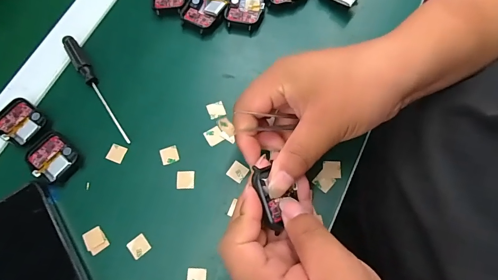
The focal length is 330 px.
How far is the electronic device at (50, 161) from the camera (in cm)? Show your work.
Edge pixels: (70, 142), (35, 177)
True size across the line of sight: about 4.4 cm
Size in pixels = sqrt((70 - 35)^2 + (177 - 142)^2) = 49 px
Distance = focal length * true size / size in pixels = 330 * 4.4 / 49 = 29.6 cm
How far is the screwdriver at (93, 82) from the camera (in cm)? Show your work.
Edge pixels: (65, 36), (128, 144)
True size across the line of sight: about 12.0 cm
Size in pixels = sqrt((128 - 65)^2 + (144 - 36)^2) = 125 px
Distance = focal length * true size / size in pixels = 330 * 12.0 / 125 = 31.7 cm
